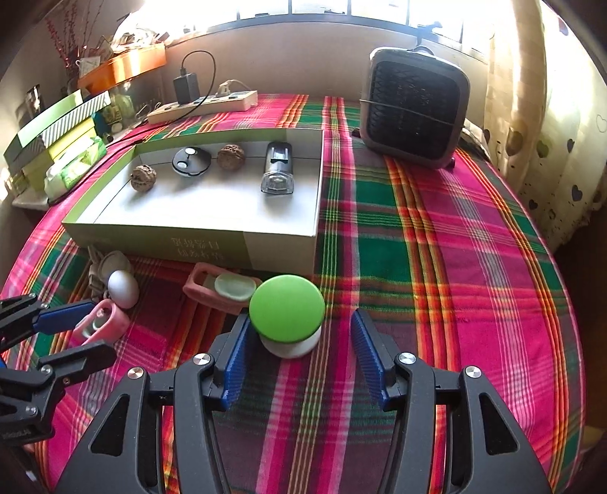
**Is the camera closer to the pink case at pixel (213, 285) than to the spot at pixel (305, 97)? (yes/no)**
yes

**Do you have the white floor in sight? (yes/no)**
no

**Point to a shallow green box.**
(280, 247)

